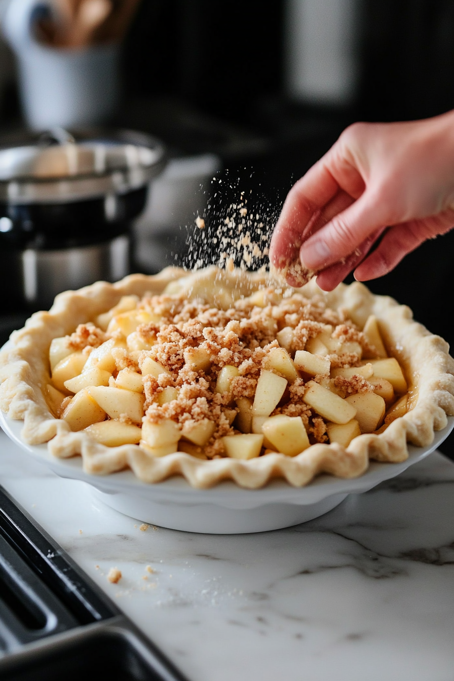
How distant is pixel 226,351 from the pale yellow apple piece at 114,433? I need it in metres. About 0.084 m
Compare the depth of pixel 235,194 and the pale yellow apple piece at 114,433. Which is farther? Pixel 235,194
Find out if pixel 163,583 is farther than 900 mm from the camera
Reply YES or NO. NO
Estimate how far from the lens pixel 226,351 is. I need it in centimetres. About 60.7 cm
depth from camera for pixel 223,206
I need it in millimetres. About 662 mm
